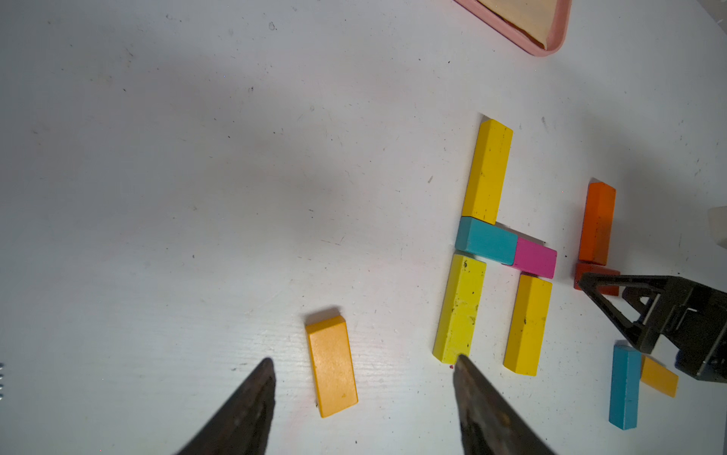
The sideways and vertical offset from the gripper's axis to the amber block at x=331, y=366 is 2.2 centimetres to the left and 8.0 centimetres down.
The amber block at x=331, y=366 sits 18.3 centimetres from the camera.
